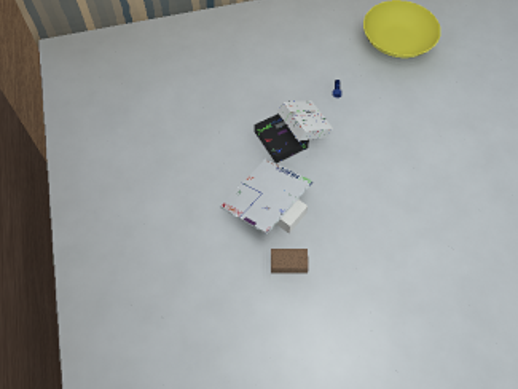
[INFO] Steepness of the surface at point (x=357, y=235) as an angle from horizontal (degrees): 0
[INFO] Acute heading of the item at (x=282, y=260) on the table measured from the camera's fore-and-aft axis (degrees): 88
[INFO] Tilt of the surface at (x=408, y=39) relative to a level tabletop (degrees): 2
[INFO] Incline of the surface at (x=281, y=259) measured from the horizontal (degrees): 0
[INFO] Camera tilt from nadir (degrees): 28
